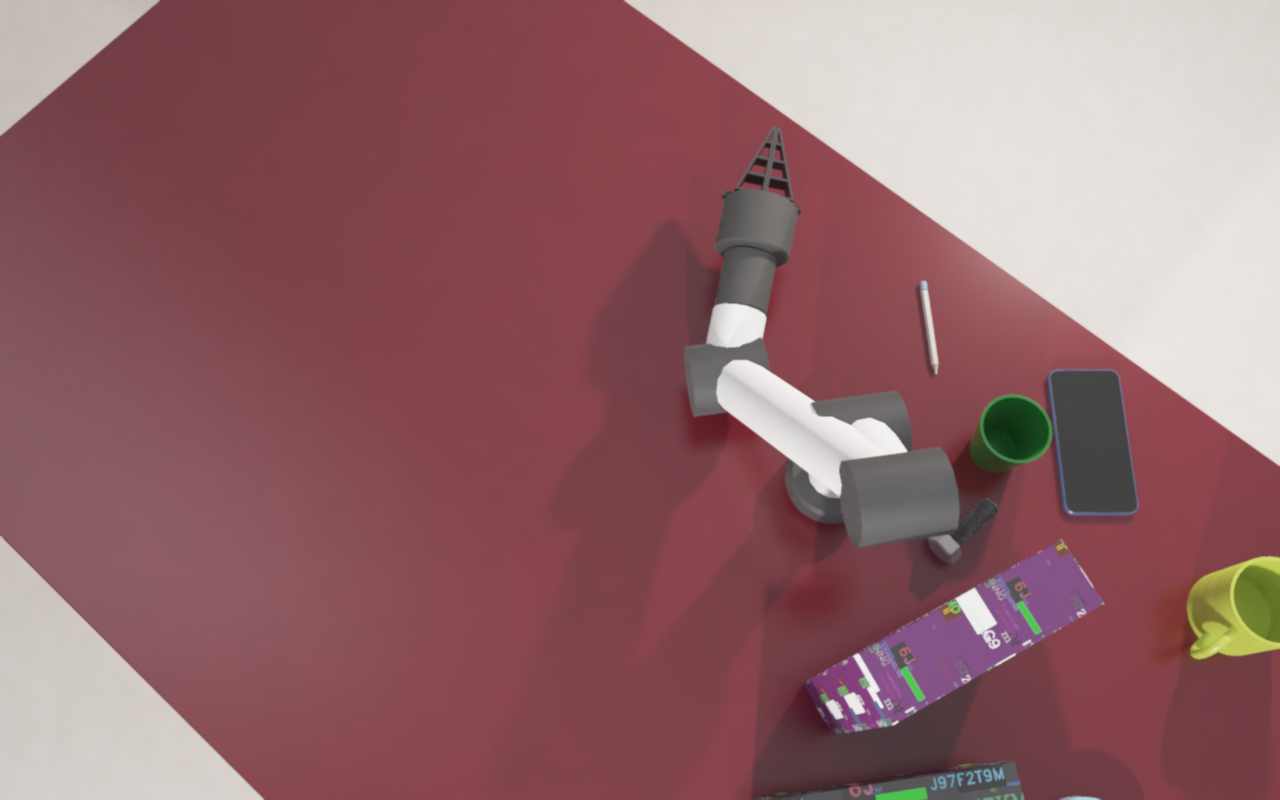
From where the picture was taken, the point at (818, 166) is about 50.8 inches away.
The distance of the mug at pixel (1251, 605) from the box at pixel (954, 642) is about 18.8 inches.
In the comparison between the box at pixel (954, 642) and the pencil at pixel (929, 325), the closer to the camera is the box.
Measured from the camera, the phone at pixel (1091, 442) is 46.2 inches away.
